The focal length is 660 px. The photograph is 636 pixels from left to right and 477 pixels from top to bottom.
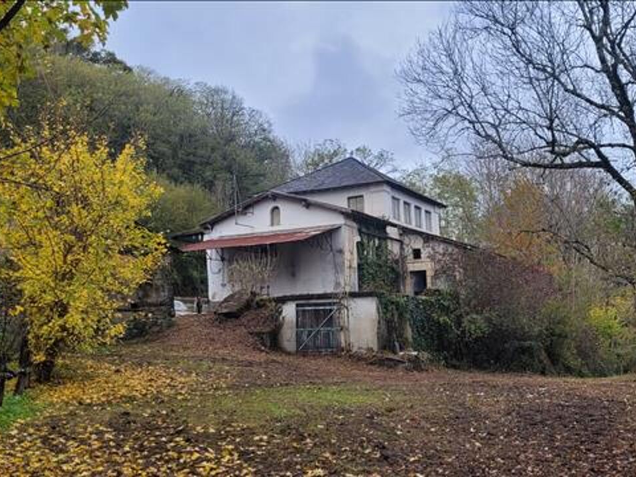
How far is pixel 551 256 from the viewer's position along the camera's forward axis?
2821 centimetres

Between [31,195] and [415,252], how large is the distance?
890 inches

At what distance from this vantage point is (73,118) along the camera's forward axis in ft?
44.8

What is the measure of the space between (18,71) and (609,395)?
39.4 ft

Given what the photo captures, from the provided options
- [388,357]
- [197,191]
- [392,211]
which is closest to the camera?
[388,357]

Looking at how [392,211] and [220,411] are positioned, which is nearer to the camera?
[220,411]

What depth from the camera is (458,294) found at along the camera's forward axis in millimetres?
23759

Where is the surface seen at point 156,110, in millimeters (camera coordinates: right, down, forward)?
(-9450, -7479, 39232)

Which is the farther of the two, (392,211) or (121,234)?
(392,211)

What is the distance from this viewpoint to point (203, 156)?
41337 mm

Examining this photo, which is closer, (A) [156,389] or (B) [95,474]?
(B) [95,474]

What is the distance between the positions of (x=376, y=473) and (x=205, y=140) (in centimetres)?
3635

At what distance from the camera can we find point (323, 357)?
67.7 feet

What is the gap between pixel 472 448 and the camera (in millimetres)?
8335

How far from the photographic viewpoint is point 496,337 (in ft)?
75.0

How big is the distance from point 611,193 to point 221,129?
3394 centimetres

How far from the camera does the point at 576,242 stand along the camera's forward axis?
1747 cm

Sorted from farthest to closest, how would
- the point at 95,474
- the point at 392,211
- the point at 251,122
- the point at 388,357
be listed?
the point at 251,122 > the point at 392,211 > the point at 388,357 > the point at 95,474

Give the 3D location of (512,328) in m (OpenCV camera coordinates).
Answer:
(6.65, 3.09, 22.44)

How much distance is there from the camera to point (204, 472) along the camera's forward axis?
7156 millimetres

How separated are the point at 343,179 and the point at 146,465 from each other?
2468cm

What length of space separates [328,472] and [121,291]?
22.7ft

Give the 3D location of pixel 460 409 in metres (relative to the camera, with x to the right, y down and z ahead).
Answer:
(2.31, 2.77, 10.66)
